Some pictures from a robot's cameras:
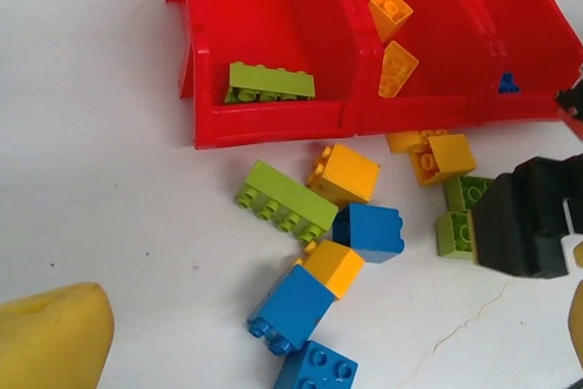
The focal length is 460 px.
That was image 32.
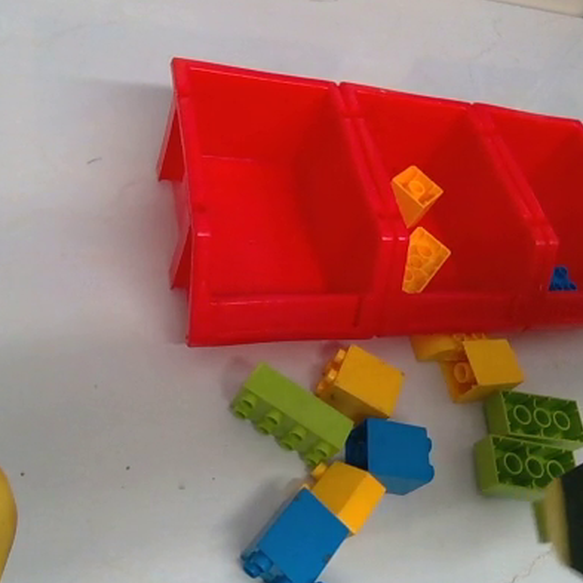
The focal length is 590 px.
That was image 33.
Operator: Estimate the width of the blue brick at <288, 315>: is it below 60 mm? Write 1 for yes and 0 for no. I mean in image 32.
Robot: 1
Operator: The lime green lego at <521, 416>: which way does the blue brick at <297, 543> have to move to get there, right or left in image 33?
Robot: Right.
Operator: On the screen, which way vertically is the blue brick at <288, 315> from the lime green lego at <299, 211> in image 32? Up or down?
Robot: Down.
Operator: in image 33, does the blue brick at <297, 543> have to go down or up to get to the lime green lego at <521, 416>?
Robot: Up.
